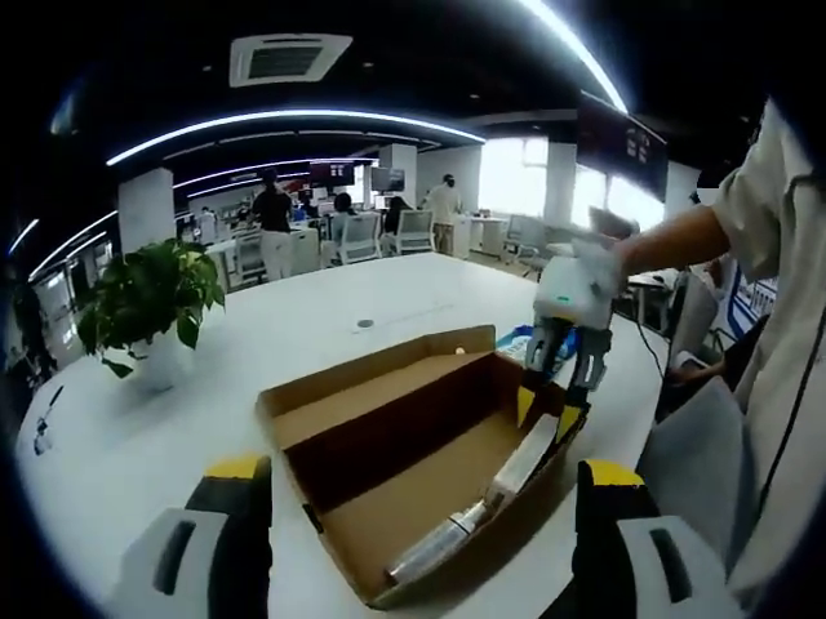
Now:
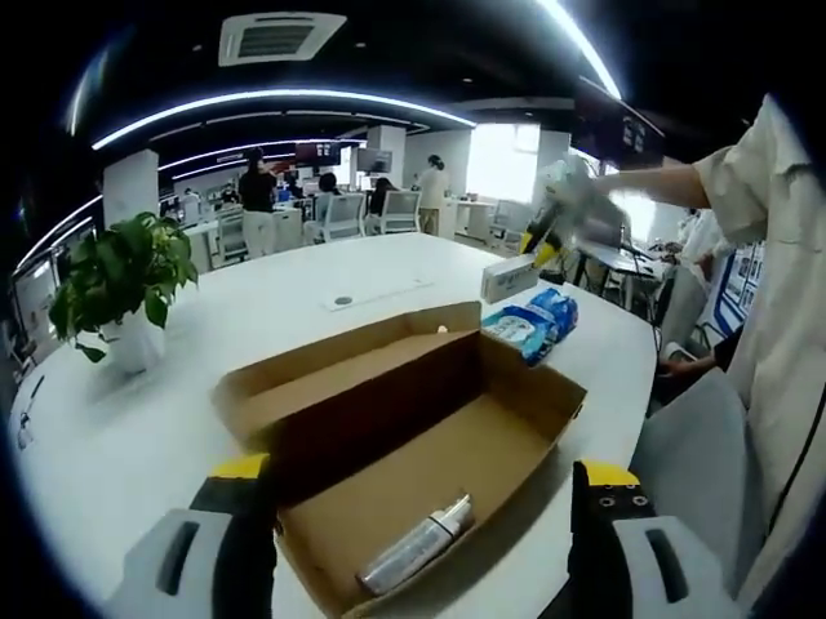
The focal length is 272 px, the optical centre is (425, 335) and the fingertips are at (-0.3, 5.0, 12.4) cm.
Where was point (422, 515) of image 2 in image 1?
[443, 516]
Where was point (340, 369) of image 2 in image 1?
[367, 388]
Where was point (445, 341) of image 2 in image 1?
[463, 362]
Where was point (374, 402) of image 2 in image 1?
[401, 418]
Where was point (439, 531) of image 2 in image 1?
[458, 531]
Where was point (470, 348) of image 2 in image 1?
[485, 369]
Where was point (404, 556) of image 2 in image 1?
[427, 552]
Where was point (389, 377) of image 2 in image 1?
[412, 396]
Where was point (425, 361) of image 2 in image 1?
[445, 381]
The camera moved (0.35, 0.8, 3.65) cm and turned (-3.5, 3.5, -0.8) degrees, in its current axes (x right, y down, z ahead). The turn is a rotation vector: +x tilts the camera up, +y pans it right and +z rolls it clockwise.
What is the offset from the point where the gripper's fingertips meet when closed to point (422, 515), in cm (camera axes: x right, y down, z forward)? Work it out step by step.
Match in image 1: (443, 516)
Lens distortion: too large to triangulate
Estimated depth ≈ 21.1 cm
Right of the camera ≈ -0.3 cm
Down from the camera ≈ 16.5 cm
From the fingertips = (right, down, depth) - fingertips = (-0.3, 16.5, 21.1) - (-0.3, 5.0, 12.4) = (0.0, 11.5, 8.7) cm
Between the fingers? no
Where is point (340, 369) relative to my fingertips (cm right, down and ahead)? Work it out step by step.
Match in image 1: (367, 388)
Lens distortion: small
Without the rotation = (367, 388) rotated by (3.5, -3.5, 0.8) degrees = (349, 371)
Parallax in x = 349 - 340 = 9 px, too small to triangulate
Estimated depth ≈ 32.5 cm
Right of the camera ≈ -10.6 cm
Down from the camera ≈ 4.2 cm
From the fingertips = (right, down, depth) - fingertips = (-10.6, 4.2, 32.5) - (-0.3, 5.0, 12.4) = (-10.3, -0.8, 20.1) cm
Between the fingers? no
